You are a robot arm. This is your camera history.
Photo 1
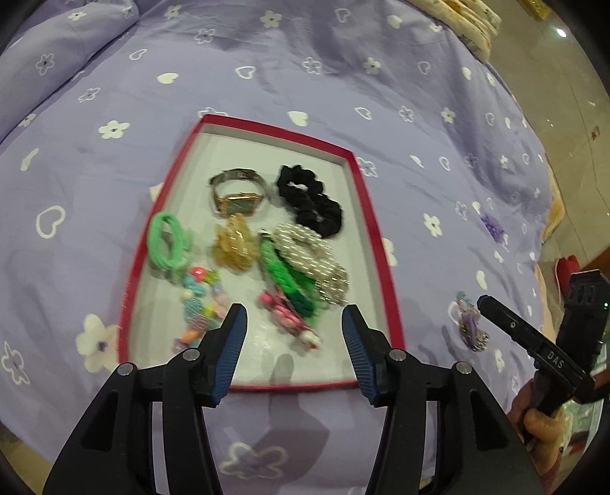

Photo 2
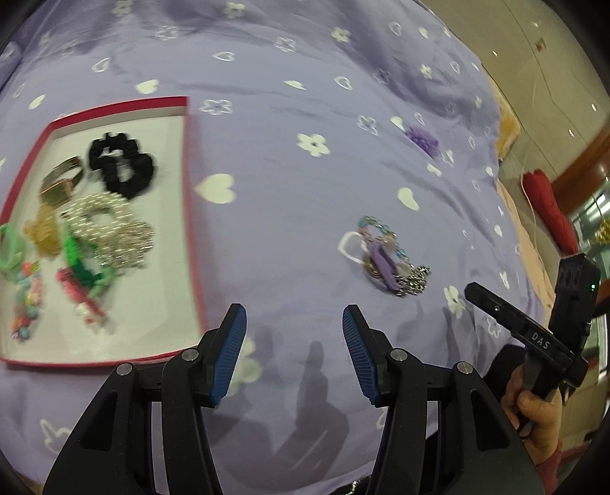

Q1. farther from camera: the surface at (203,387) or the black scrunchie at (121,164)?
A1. The black scrunchie at (121,164) is deeper.

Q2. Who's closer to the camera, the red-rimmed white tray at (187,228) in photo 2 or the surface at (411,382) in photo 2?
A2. The surface at (411,382) in photo 2 is nearer.

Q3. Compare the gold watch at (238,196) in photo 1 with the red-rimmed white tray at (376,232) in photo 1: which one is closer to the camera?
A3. The gold watch is closer.

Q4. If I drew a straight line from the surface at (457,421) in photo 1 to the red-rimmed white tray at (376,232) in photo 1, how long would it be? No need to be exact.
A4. Somewhere around 21 cm.

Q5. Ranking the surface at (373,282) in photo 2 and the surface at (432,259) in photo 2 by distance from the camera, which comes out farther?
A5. It's the surface at (432,259) in photo 2.

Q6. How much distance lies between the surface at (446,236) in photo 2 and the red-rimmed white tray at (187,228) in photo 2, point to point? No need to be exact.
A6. Somewhere around 32 cm.

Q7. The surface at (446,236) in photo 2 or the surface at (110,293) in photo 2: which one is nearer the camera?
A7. That would be the surface at (110,293) in photo 2.

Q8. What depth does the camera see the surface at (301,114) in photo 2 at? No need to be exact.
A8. Looks like 30 cm.

